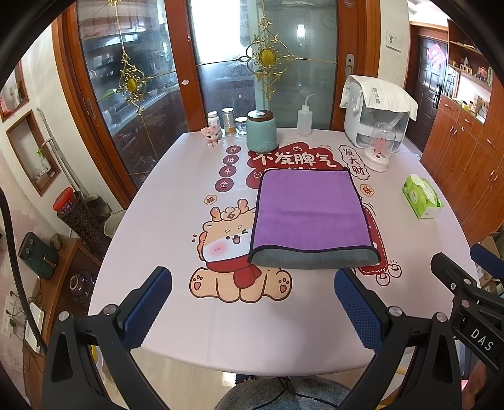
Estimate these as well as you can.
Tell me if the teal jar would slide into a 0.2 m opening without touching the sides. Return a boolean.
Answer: True
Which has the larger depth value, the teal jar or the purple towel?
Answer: The teal jar
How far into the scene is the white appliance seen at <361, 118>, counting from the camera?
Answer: Approx. 0.579 m
